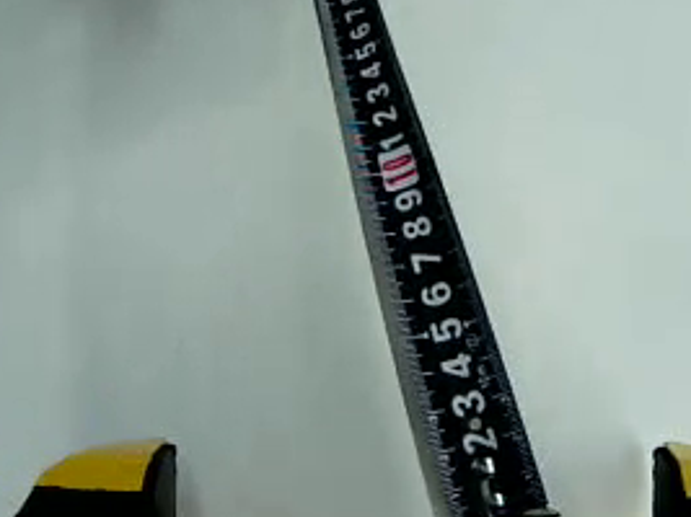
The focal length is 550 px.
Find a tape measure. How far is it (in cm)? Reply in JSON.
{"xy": [446, 355], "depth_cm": 13.3}
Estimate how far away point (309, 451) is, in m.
0.138
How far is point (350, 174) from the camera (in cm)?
17.3
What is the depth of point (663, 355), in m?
0.141
